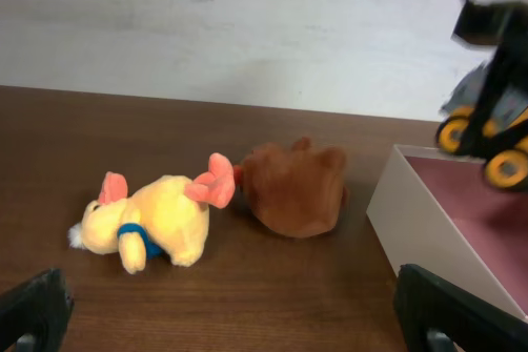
Consider two statements: the yellow disc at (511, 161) is to the right of the brown plush toy, and the yellow disc is to the left of the brown plush toy. Which statement holds, the second claim or the first claim? The first claim.
Counting pixel columns from the left edge, does the yellow disc come after the middle column? Yes.
